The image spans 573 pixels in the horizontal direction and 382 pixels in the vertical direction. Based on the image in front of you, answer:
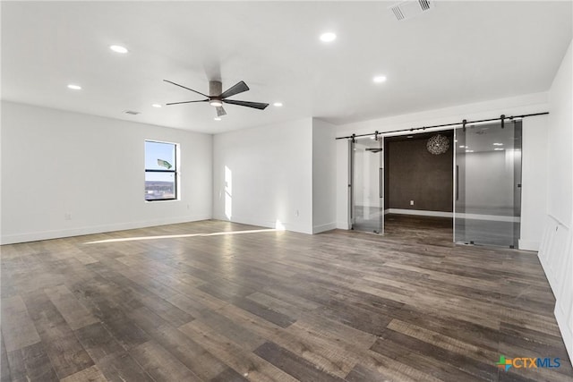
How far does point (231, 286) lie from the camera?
3062mm

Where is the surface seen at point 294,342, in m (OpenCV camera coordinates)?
(0.06, 1.11, 2.02)

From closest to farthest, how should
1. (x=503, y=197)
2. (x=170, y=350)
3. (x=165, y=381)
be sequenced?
(x=165, y=381) → (x=170, y=350) → (x=503, y=197)

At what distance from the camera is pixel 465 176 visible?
17.4 ft

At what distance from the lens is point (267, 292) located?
292cm

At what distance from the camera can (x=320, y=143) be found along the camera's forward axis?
6281 mm

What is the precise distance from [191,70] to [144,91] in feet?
4.46

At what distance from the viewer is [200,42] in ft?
9.05

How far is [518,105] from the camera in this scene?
451 cm

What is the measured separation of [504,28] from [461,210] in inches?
146

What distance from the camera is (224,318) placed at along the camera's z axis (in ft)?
7.75

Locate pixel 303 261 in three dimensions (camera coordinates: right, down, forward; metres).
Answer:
(0.25, 1.03, 3.99)

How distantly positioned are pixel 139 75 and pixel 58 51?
2.79 ft

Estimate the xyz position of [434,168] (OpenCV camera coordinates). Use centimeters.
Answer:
(464, -70, 859)

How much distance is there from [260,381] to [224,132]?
23.5 feet

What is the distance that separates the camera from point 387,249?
4723 mm

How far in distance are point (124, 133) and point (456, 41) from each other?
21.9 ft

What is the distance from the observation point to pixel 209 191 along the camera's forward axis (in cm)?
845

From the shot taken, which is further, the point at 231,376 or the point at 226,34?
the point at 226,34

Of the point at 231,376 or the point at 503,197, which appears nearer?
the point at 231,376

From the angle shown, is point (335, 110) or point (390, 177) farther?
point (390, 177)

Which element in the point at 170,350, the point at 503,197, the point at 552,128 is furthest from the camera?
the point at 503,197

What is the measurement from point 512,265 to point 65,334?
509 cm
